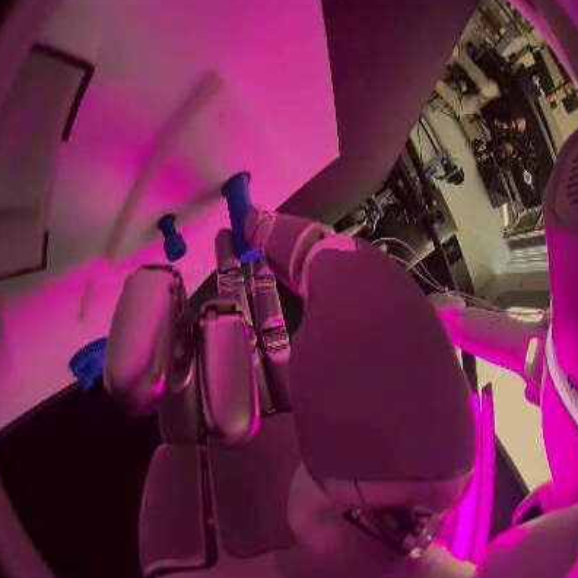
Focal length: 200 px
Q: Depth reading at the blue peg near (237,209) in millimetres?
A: 116 mm
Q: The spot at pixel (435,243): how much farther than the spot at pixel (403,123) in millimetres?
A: 276 mm
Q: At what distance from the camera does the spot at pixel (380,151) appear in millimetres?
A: 258 mm
